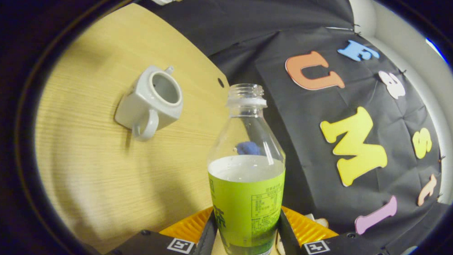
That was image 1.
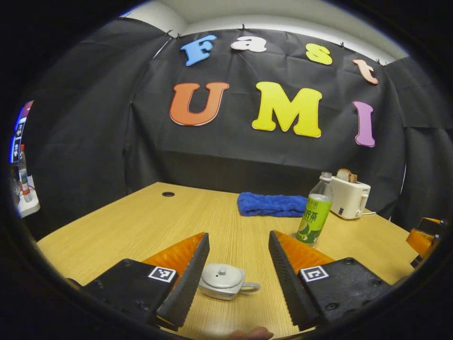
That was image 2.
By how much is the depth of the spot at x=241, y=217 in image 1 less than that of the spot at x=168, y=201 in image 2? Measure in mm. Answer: 419mm
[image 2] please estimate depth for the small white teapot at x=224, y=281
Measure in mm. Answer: Approx. 103mm
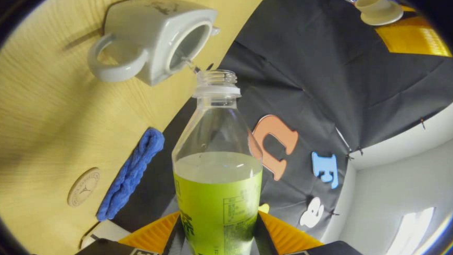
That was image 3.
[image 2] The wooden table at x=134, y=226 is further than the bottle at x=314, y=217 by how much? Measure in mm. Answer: Approx. 43mm
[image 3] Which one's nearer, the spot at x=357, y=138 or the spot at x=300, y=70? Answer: The spot at x=300, y=70
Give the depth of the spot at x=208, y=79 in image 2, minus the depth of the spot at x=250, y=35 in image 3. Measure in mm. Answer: -156mm
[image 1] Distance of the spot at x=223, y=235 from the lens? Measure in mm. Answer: Approx. 94mm
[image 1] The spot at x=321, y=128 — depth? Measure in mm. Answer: Approx. 550mm
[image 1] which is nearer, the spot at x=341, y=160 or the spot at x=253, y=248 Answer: The spot at x=253, y=248
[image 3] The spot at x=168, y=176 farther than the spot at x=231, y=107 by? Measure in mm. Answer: Approx. 474mm
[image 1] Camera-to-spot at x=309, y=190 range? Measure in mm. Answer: Approx. 479mm
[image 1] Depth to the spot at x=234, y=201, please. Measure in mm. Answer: Approx. 83mm
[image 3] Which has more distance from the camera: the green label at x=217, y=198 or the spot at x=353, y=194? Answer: The spot at x=353, y=194
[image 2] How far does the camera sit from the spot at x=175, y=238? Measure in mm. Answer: Approx. 293mm
